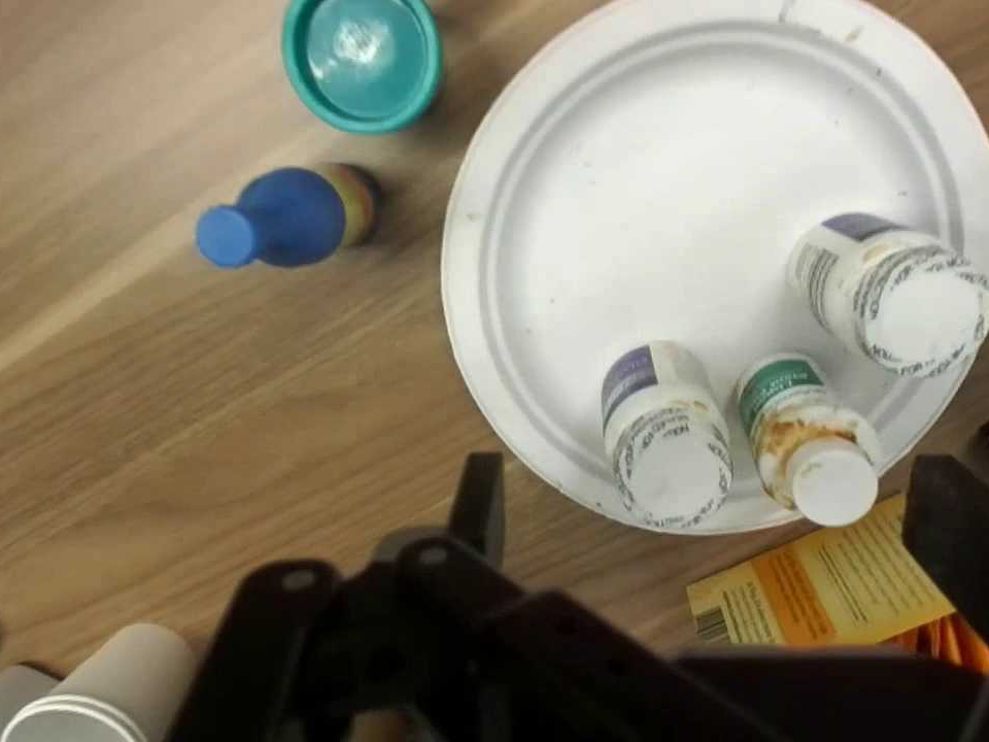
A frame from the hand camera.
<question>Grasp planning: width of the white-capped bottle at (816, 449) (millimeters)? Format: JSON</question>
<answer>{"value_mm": 40}</answer>
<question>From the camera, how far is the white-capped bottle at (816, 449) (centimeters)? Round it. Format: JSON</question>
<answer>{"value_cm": 25}</answer>
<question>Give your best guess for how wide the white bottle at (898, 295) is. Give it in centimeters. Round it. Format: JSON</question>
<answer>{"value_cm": 4}</answer>
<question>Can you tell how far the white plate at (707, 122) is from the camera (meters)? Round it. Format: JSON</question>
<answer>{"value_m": 0.30}</answer>
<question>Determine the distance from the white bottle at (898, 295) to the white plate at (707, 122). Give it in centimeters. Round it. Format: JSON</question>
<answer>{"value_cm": 11}</answer>
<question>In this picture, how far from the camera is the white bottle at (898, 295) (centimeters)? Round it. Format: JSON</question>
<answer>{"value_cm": 23}</answer>
